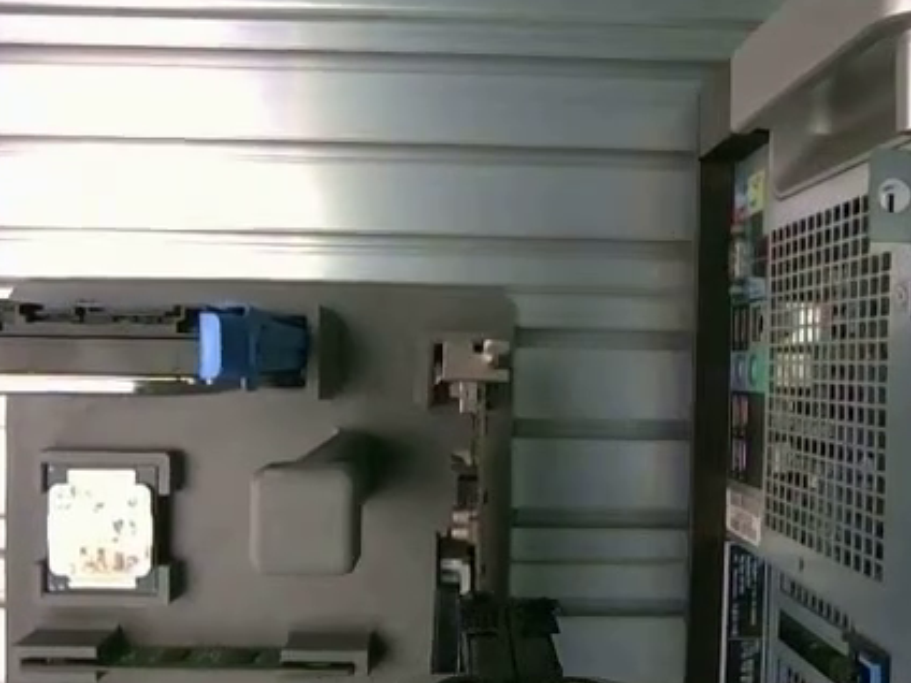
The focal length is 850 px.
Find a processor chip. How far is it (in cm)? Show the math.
Pixel: (99, 522)
Edge pixels: (100, 471), (100, 587)
Size in pixels = 587 - 471 = 116 px
Real size: about 4.9 cm
Distance = focal length * real size / size in pixels = 850 * 4.9 / 116 = 35.9 cm
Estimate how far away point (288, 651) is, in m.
0.345
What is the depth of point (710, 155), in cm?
35.0
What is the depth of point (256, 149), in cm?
37.1
